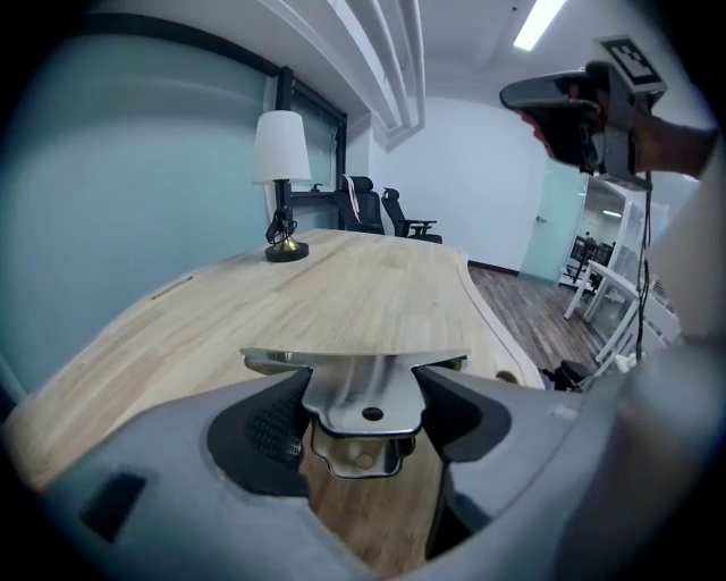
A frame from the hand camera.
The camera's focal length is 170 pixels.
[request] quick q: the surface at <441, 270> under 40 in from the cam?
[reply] Yes.
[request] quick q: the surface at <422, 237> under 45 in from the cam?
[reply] No.
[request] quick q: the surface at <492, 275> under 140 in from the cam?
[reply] Yes.
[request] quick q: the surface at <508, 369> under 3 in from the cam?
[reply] No.
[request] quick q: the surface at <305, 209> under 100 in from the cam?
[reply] Yes.
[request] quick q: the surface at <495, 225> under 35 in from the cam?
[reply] No.
